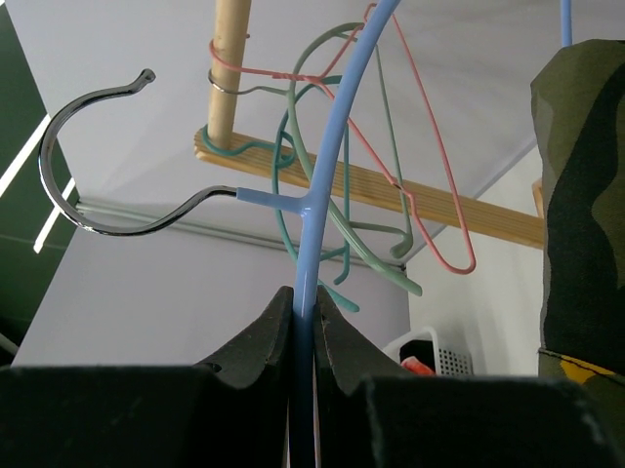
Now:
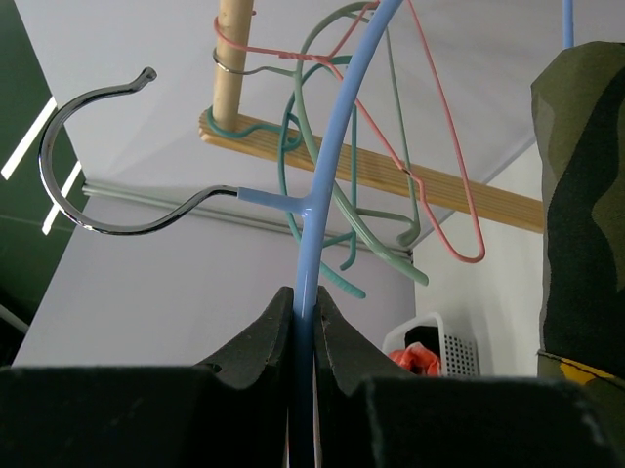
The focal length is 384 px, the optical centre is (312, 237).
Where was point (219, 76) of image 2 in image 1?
[214, 96]
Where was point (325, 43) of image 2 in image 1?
[317, 64]
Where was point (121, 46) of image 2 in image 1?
[118, 67]
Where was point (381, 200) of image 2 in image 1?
[374, 215]
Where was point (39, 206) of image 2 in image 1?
[31, 223]
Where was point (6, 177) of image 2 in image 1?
[0, 194]
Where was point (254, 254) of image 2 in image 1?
[248, 271]
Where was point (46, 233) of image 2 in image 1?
[37, 252]
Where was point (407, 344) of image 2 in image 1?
[402, 359]
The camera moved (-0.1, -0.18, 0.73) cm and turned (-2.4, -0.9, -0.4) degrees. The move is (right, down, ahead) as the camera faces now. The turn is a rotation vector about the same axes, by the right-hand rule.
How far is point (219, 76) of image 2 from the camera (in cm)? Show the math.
In image 1: (214, 96)
Lens distortion: small
Corrected for the turn = (214, 96) rotated by (2.4, 0.9, 0.4) degrees = (220, 77)
Parallax in x = 220 - 219 = 1 px, too small to triangulate
Depth by eye ≈ 37.7 cm
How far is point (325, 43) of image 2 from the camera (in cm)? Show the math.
In image 1: (317, 64)
Lens distortion: small
Corrected for the turn = (317, 64) rotated by (2.4, 0.9, 0.4) degrees = (324, 44)
Parallax in x = 324 - 325 = -1 px, too small to triangulate
Depth by eye ≈ 62.5 cm
